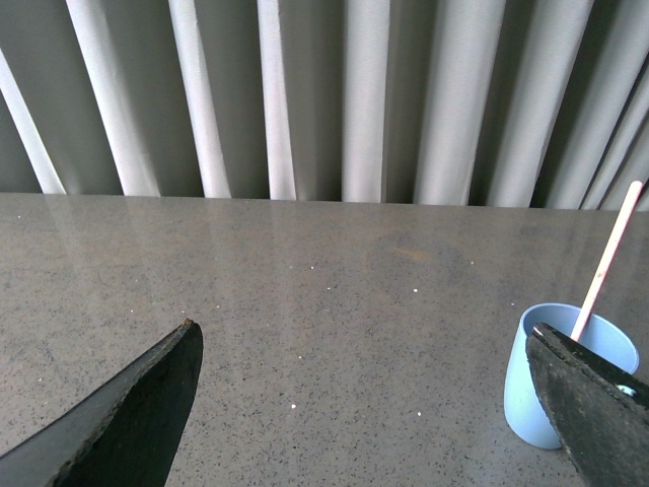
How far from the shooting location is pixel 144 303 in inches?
19.08

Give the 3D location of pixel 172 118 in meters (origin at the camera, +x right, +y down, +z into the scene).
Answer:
(-0.258, -0.223, 0.686)

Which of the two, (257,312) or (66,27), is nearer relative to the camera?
(257,312)

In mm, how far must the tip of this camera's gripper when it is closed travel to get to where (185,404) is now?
44

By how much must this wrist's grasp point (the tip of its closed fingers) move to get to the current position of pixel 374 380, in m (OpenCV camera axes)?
(0.040, 0.106, 0.289)

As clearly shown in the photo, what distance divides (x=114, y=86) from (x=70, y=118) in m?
0.14

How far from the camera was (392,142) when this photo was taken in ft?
2.20

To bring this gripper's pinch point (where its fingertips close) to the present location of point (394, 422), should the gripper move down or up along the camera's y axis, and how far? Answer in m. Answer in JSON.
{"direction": "down", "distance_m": 0.131}

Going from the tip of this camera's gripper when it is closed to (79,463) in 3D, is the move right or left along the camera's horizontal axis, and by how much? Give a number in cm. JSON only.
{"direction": "left", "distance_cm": 4.5}

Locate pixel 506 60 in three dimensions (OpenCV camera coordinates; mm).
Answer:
(274, -283, 601)

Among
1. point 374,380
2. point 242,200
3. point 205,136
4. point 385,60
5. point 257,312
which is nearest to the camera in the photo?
point 374,380

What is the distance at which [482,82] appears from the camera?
59.0 centimetres

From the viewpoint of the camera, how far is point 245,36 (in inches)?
23.54

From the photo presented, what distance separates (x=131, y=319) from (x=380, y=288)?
298 millimetres

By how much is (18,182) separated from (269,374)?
674 mm

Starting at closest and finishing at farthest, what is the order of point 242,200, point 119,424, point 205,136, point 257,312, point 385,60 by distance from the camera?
point 119,424 → point 257,312 → point 385,60 → point 205,136 → point 242,200

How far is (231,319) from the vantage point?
18.22 inches

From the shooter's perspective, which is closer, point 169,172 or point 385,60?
point 385,60

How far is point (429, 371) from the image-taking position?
15.73 inches

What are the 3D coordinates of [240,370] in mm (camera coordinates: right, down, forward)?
(-82, 120, 399)

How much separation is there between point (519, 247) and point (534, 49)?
0.28 meters

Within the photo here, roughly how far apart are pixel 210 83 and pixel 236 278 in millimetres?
302

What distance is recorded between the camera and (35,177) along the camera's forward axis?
2.420ft

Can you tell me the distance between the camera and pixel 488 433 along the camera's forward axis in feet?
1.13

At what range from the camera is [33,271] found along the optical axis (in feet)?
1.77

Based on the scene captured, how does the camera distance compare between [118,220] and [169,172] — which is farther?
[169,172]

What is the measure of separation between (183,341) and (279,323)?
0.37 meters
